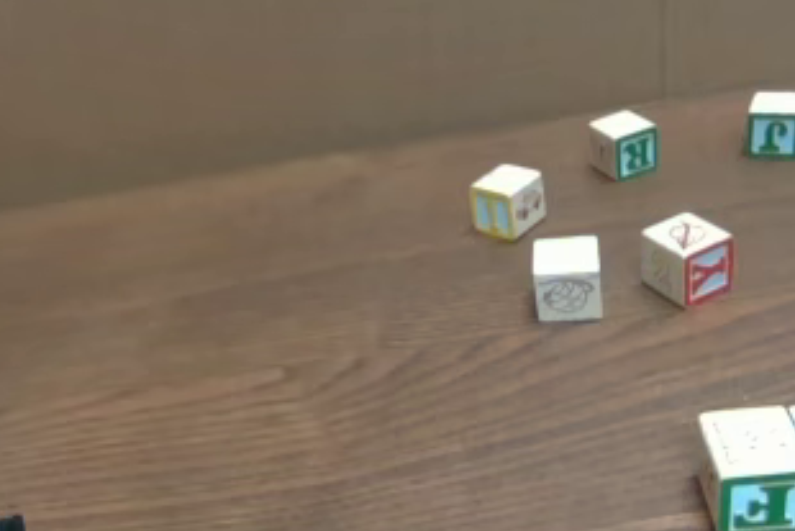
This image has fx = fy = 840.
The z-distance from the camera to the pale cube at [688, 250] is 37.8 cm.
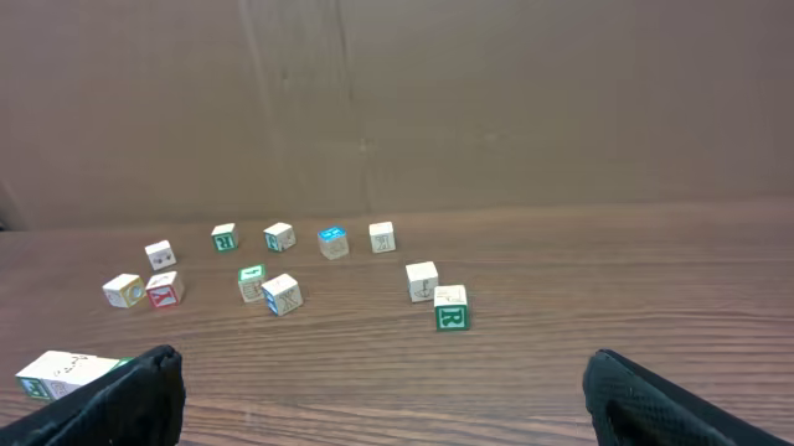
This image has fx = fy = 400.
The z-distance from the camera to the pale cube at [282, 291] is 42.7 cm.
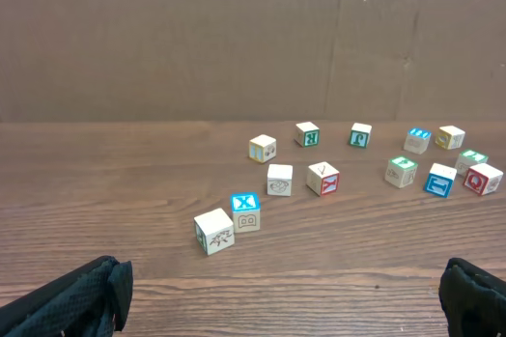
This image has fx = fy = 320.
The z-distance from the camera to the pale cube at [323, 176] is 39.7 cm.
